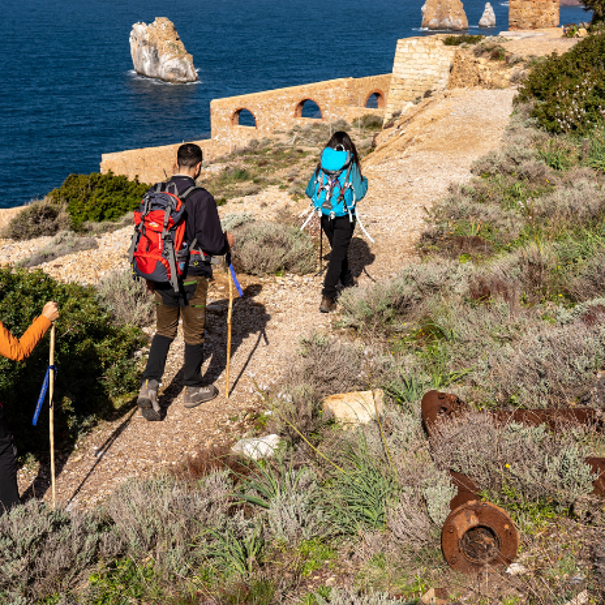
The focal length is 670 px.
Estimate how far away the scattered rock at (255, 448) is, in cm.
437.9
